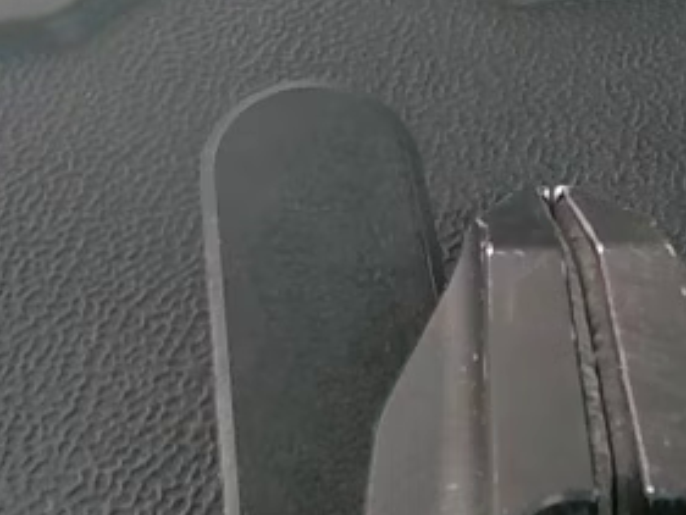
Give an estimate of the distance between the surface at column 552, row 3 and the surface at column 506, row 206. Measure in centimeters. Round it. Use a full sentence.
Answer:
The surface at column 552, row 3 and the surface at column 506, row 206 are 4 cm apart.
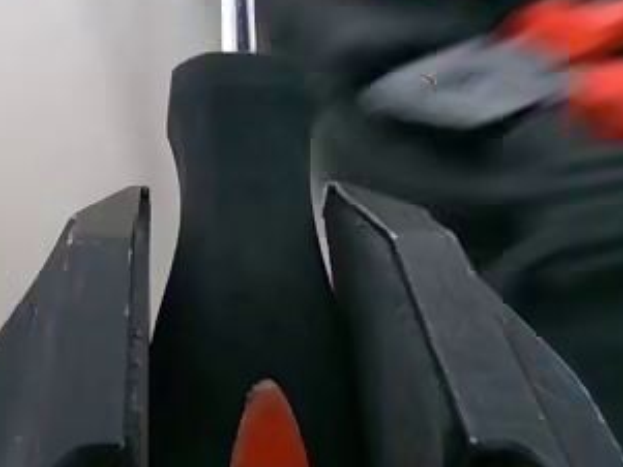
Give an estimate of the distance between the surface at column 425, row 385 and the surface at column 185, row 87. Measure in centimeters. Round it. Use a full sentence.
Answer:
The surface at column 425, row 385 and the surface at column 185, row 87 are 5 cm apart.
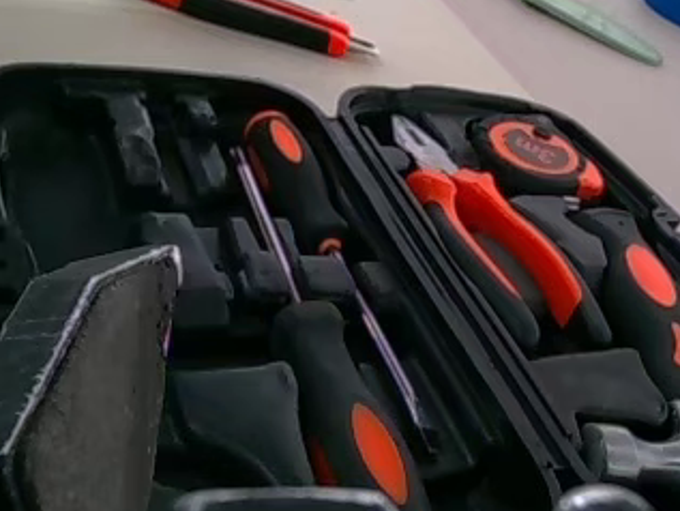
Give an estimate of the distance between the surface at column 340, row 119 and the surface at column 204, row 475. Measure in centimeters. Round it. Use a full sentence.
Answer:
The surface at column 340, row 119 and the surface at column 204, row 475 are 20 cm apart.
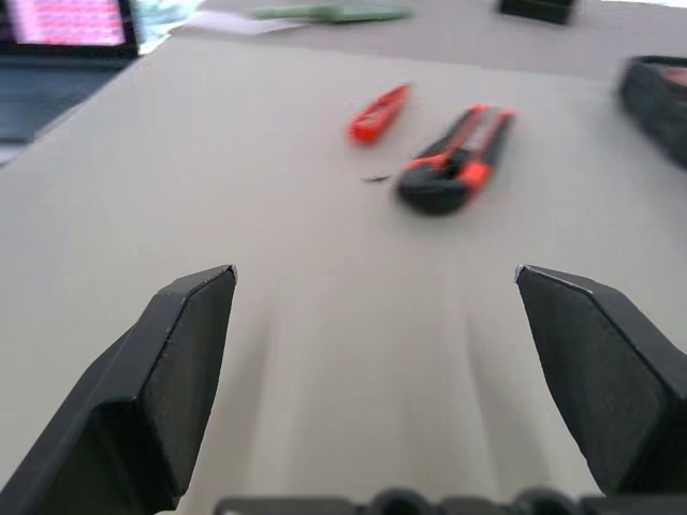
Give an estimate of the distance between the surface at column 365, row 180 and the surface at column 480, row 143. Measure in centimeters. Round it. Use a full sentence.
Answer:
The surface at column 365, row 180 and the surface at column 480, row 143 are 6 cm apart.
